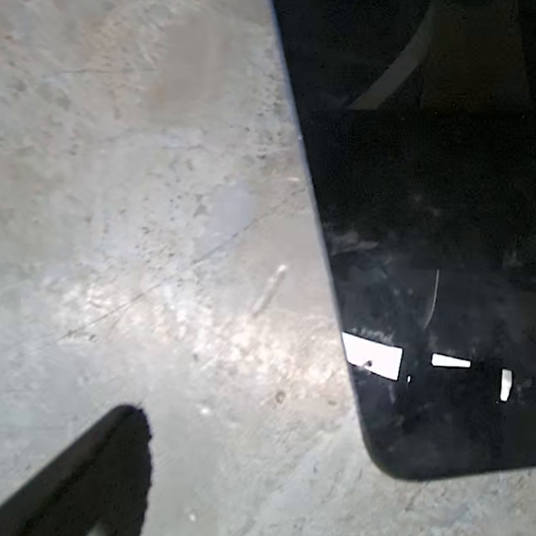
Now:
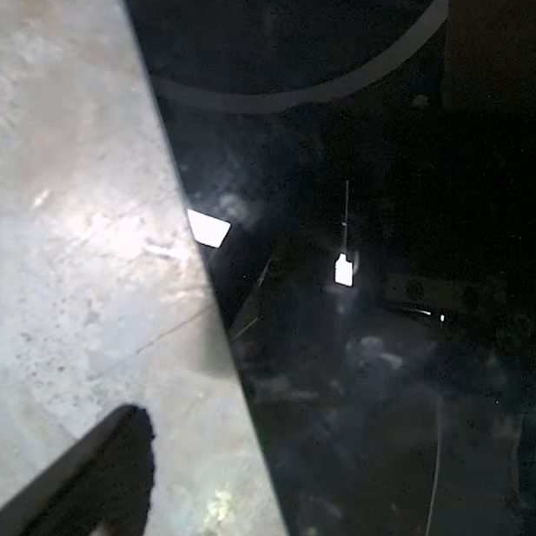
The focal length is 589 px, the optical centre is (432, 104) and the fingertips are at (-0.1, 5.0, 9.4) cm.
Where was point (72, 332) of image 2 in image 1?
[183, 223]
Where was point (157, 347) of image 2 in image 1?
[250, 231]
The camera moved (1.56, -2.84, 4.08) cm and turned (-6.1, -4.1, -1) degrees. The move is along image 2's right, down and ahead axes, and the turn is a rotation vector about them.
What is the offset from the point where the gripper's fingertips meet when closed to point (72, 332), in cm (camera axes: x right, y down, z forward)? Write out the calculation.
Same point in image 1: (183, 223)
Lens distortion: small
Corrected for the turn = (183, 223) rotated by (6.1, 4.1, 1) degrees = (233, 153)
Disparity in y = 153 − 332 = -179 px
Pixels from centre = 153 − 104 = 49 px
Depth = (focal length × move down − pixels from centre × move ahead) ÷ disparity = (589 × (-2.84) − 49 × 4.08) ÷ (-179) = (-1672.76 − 199.92) ÷ (-179) = -1872.68 ÷ (-179) = 10.5 cm
Right of the camera ≈ -6.5 cm
Down from the camera ≈ 3.8 cm
From the fingertips = (right, down, depth) − fingertips = (-6.5, 3.8, 10.5) − (-0.1, 5.0, 9.4) = (-6.4, -1.2, 1.1) cm
Between the fingers? no
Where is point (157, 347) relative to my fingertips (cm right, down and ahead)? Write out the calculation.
Same point in image 1: (250, 231)
Lens distortion: small
Corrected for the turn = (250, 231) rotated by (6.1, 4.1, 1) degrees = (296, 162)
Disparity in y = 162 − 347 = -185 px
Pixels from centre = 162 − 104 = 58 px
Depth = (focal length × move down − pixels from centre × move ahead) ÷ disparity = (589 × (-2.84) − 58 × 4.08) ÷ (-185) = (-1672.76 − 236.64) ÷ (-185) = -1909.4 ÷ (-185) = 10.3 cm
Right of the camera ≈ -4.8 cm
Down from the camera ≈ 4.0 cm
From the fingertips = (right, down, depth) − fingertips = (-4.8, 4.0, 10.3) − (-0.1, 5.0, 9.4) = (-4.7, -1.0, 0.9) cm
Between the fingers? maybe
